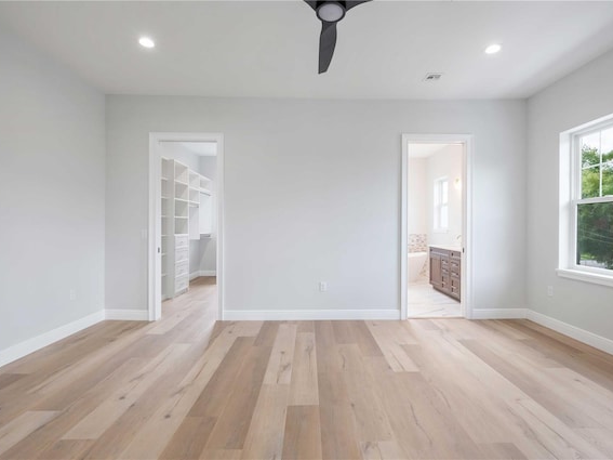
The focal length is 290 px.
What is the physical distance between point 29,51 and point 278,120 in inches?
94.1

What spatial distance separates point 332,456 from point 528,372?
6.08 feet

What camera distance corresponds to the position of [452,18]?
2.26 metres

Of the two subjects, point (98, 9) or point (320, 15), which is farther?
point (98, 9)

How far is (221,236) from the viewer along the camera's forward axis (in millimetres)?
3684

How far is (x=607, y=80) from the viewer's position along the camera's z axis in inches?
106

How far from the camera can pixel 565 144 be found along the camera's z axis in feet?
10.6

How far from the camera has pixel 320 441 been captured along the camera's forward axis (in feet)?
5.23

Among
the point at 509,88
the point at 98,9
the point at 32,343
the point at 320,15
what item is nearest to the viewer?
the point at 320,15

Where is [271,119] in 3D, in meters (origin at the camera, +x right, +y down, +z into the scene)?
(-0.43, -1.39, 3.72)

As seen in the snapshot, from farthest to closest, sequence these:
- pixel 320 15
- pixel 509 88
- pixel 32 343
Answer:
pixel 509 88, pixel 32 343, pixel 320 15

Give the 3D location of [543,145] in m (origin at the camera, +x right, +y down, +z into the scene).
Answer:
(2.84, -1.01, 3.47)

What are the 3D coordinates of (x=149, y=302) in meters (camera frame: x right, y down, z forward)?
(-1.95, 0.90, 3.70)

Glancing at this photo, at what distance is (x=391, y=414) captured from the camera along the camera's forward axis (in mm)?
1820

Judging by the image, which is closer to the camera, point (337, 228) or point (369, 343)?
point (369, 343)

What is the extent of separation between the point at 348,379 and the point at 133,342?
7.28ft

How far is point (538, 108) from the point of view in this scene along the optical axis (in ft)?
11.5

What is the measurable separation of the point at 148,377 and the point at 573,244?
4428 millimetres

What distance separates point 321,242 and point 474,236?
1961mm

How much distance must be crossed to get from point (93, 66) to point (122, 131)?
2.65 feet

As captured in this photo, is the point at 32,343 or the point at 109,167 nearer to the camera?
the point at 32,343

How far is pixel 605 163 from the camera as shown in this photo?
2.88 meters

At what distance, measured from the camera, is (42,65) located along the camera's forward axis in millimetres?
2862
